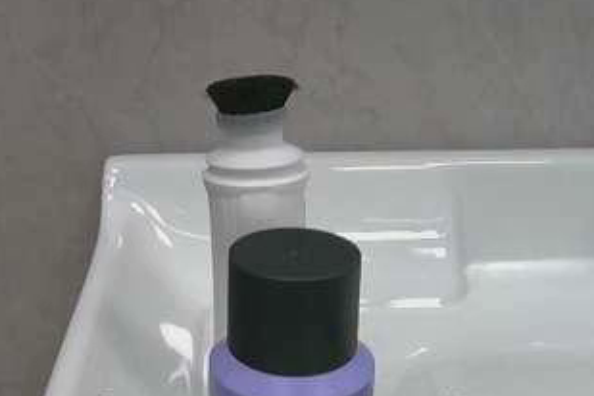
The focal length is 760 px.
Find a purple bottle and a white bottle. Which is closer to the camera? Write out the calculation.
Purple bottle: at (289, 368), depth ≈ 18.6 cm
White bottle: at (256, 175), depth ≈ 26.3 cm
Comparison: 18.6 < 26.3
Answer: purple bottle
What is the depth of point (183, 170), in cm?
46.1
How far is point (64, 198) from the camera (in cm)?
48.3
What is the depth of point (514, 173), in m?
0.467
